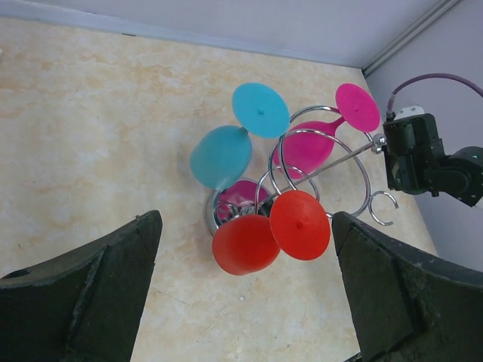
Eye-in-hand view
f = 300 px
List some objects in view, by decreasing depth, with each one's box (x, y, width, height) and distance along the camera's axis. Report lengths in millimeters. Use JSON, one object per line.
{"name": "pink plastic wine glass", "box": [274, 84, 106, 95], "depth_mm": 456}
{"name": "blue plastic wine glass", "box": [190, 125, 62, 65], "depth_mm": 397}

